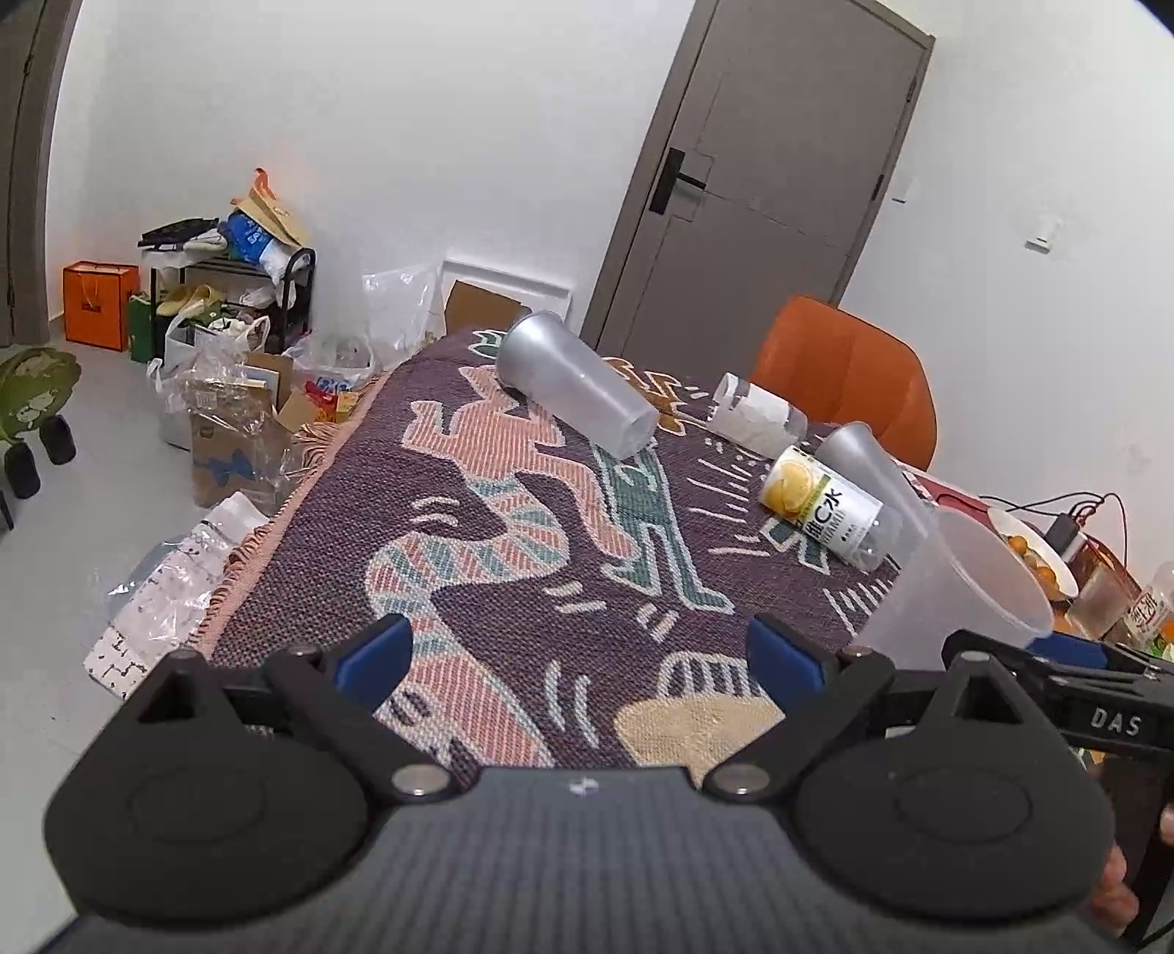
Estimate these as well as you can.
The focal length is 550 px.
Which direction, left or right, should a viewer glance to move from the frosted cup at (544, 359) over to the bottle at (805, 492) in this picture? right
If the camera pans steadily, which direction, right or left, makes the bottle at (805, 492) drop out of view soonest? left
